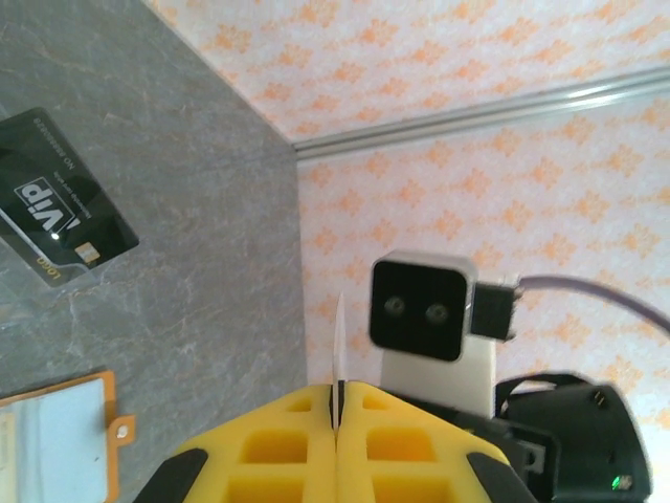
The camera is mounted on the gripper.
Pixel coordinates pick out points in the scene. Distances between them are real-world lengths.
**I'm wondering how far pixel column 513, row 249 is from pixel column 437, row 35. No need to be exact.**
about 39 centimetres

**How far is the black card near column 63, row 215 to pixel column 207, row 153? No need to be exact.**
about 33 centimetres

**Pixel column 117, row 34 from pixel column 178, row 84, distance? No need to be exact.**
about 9 centimetres

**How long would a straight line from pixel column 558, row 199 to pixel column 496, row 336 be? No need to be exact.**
about 67 centimetres

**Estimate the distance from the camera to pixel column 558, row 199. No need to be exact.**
about 73 centimetres

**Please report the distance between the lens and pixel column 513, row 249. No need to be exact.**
about 74 centimetres

